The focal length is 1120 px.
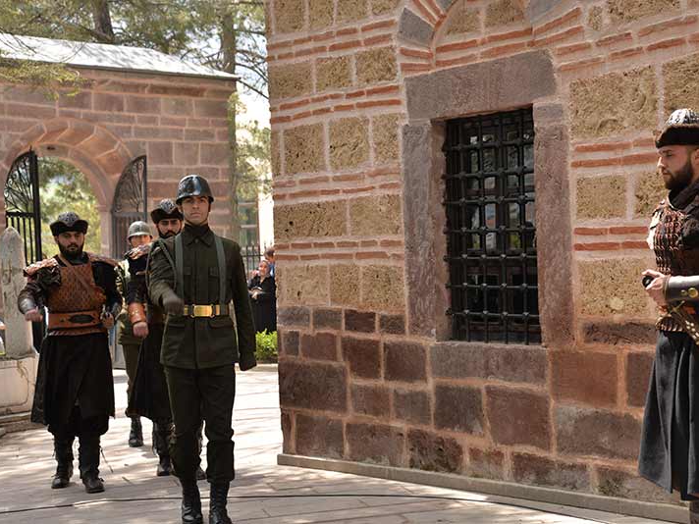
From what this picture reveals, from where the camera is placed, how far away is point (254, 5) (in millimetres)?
23952

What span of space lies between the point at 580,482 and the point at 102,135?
1137 cm

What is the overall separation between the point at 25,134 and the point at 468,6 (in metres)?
9.94

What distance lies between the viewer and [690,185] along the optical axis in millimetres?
4514

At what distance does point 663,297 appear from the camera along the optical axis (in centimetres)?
446

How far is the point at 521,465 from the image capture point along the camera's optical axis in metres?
6.58

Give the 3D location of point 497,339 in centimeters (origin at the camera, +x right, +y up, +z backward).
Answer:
(91, -47, -690)

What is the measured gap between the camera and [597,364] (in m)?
6.12

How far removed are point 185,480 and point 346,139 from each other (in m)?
2.53

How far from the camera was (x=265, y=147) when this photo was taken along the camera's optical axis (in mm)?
25827

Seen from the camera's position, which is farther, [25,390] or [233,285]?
[25,390]

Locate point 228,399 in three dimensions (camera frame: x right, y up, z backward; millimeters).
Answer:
(-670, -762, -6200)

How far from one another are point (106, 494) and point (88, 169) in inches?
403

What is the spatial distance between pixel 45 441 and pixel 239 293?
447 centimetres

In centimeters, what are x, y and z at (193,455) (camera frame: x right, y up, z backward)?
(-86, -107, -617)

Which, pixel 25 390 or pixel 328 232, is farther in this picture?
pixel 25 390

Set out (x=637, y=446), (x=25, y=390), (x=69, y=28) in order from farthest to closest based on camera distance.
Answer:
(x=69, y=28)
(x=25, y=390)
(x=637, y=446)

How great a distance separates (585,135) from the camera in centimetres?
612

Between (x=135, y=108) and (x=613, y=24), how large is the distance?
37.3 feet

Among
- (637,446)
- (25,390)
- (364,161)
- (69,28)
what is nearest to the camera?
(637,446)

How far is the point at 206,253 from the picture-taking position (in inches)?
247

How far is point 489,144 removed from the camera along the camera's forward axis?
6.83 m
